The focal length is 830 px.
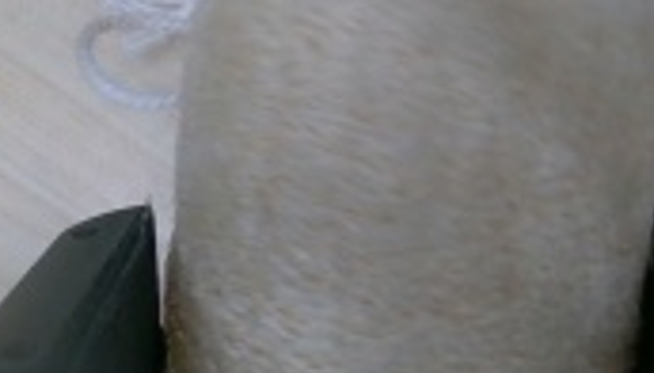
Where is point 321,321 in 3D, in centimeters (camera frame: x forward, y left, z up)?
(7.5, 0.1, -1.2)

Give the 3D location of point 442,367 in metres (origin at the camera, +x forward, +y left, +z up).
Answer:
(0.075, -0.011, -0.016)

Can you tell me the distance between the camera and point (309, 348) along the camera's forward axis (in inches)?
2.98

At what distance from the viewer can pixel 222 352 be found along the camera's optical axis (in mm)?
79

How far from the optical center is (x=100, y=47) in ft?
0.506

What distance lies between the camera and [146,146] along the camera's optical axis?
156 mm

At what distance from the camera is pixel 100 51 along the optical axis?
154 millimetres

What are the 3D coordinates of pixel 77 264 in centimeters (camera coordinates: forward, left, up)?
(8.7, 2.6, -0.8)

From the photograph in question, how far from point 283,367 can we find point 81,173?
97mm

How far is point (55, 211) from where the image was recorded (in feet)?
0.542

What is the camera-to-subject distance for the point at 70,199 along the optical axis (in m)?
0.163

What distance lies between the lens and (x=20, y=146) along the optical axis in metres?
0.165

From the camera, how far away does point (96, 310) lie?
3.16 inches
